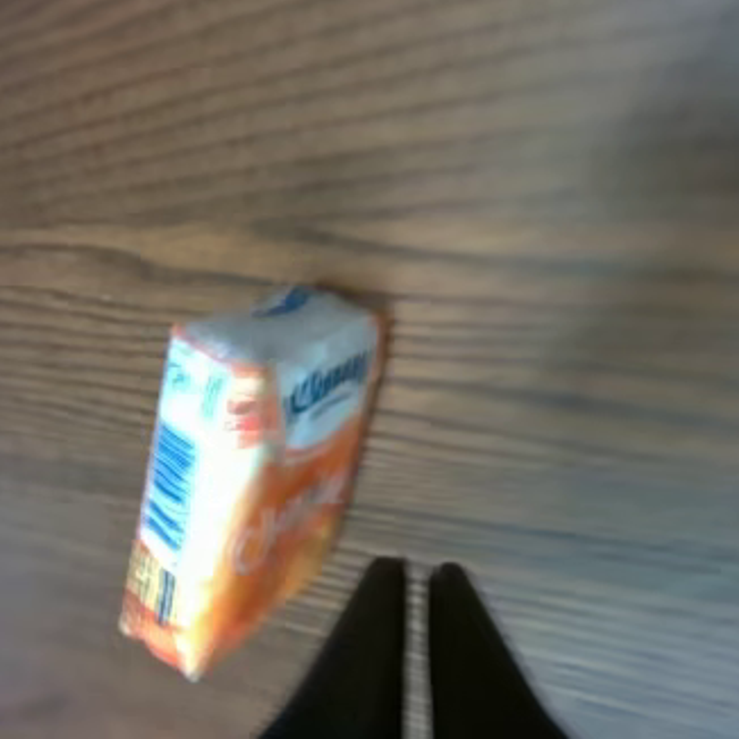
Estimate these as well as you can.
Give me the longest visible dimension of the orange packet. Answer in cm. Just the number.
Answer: 8.7
